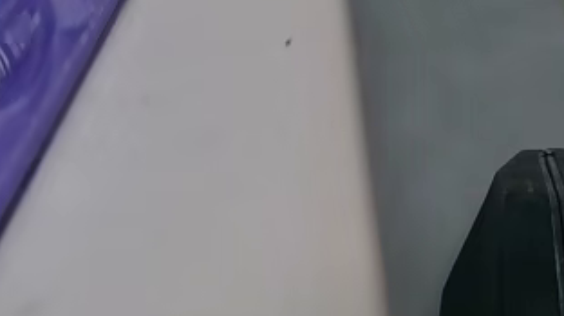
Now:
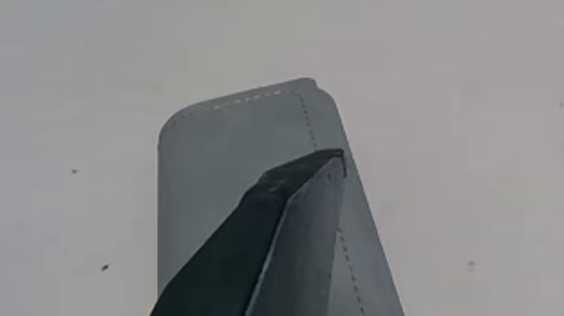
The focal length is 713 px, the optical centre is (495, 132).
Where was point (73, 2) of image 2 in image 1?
out of view
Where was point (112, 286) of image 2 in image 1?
[300, 55]
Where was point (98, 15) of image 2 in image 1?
out of view
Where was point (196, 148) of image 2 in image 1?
out of view
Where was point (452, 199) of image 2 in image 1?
out of view
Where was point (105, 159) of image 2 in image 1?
out of view
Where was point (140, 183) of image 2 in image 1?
out of view
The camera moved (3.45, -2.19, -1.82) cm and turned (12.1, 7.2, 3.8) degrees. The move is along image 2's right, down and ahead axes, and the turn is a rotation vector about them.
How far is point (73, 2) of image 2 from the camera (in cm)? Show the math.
Same point in image 1: out of view, so can't triangulate
Depth by eye: about 35.9 cm
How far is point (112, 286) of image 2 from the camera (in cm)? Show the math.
Same point in image 1: (300, 55)
Lens distortion: small
Without the rotation = (300, 55) rotated by (-12.1, -7.2, -3.8) degrees = (199, 223)
Shift in x = 199 - 112 = 87 px
Pixels from centre = 199 - 495 = -296 px
Depth = (focal length * move right - pixels from centre * move ahead) / shift = (713 * 3.45 - (-296) * (-1.82)) / 87 = (2459.85 - 538.72) / 87 = 1921.13 / 87 = 22.1 cm
